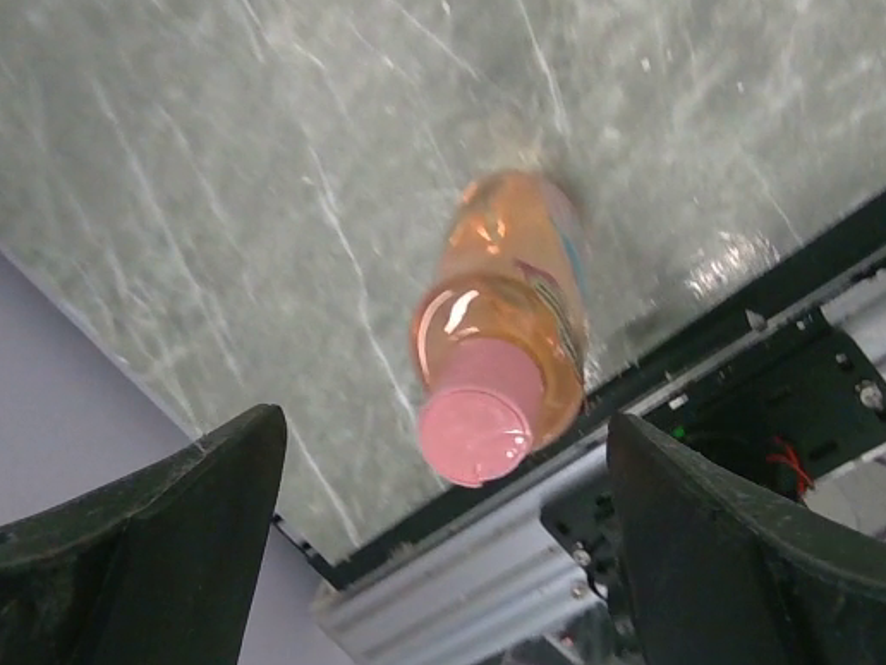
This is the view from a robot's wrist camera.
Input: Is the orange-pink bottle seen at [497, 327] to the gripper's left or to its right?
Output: right
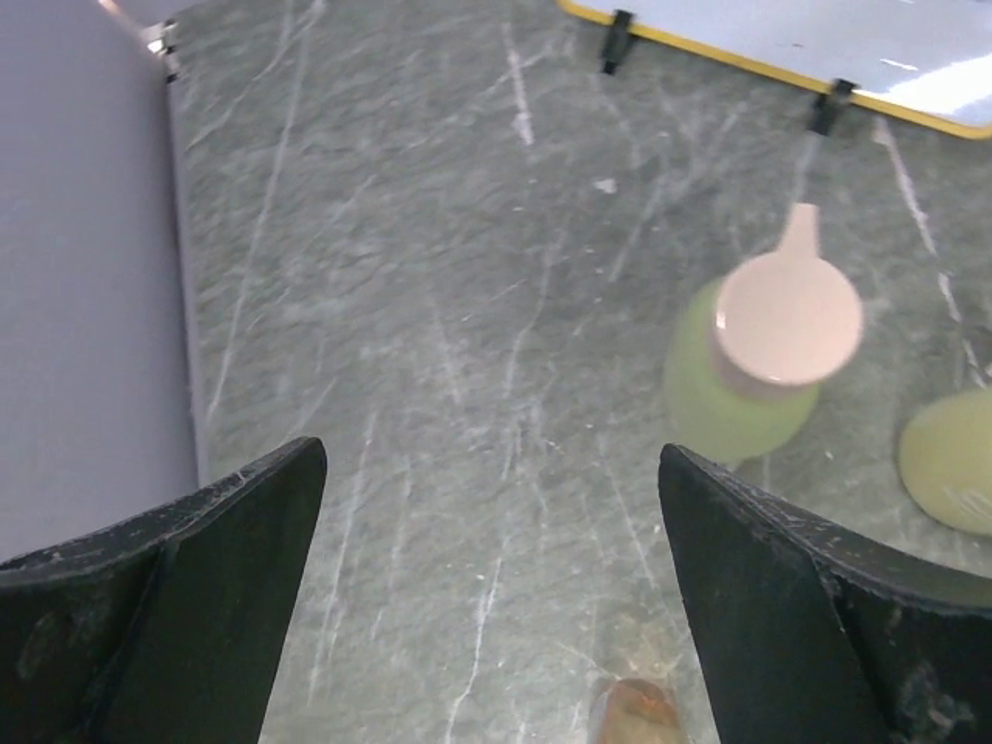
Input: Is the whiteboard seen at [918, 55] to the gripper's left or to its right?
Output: right
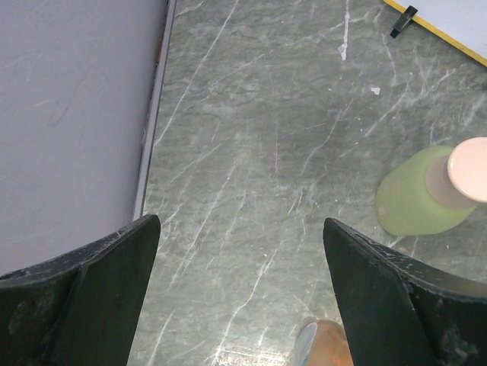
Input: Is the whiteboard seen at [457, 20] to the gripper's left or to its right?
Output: right
